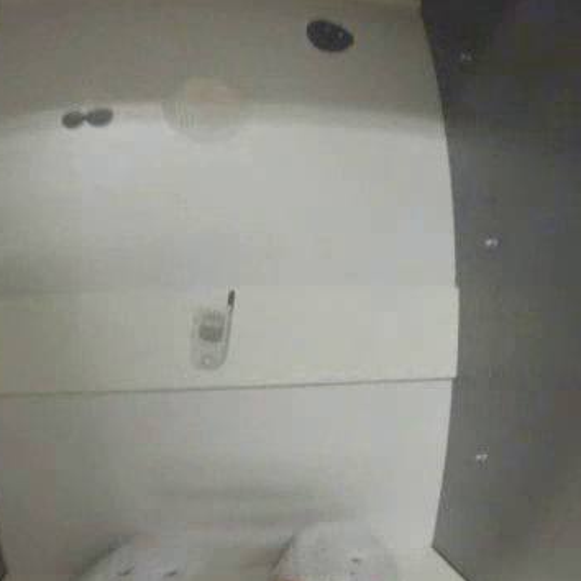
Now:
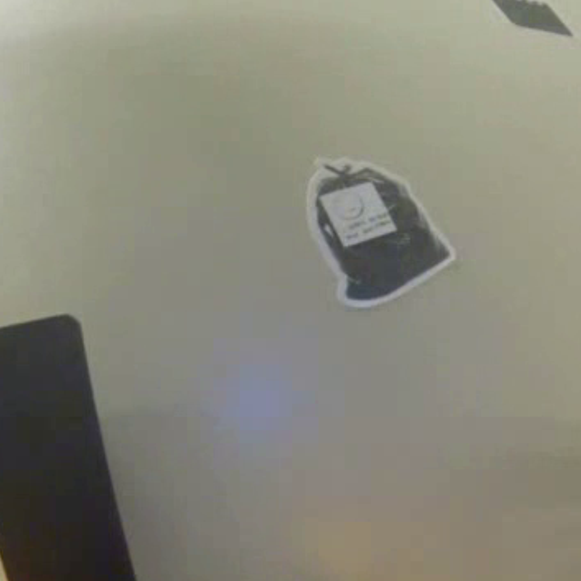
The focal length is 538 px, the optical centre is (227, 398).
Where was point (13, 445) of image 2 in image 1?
moved
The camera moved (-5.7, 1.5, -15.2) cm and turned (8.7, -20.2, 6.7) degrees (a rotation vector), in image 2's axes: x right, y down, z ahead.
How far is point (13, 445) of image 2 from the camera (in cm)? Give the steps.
In image 1: it moved, so can't triangulate
Estimated depth ~ 11.2 cm
